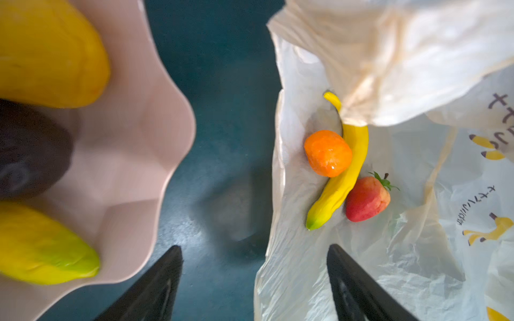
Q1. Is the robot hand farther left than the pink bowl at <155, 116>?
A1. No.

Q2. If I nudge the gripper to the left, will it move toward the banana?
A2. Yes.

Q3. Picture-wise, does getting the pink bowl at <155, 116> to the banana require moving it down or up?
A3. Down.

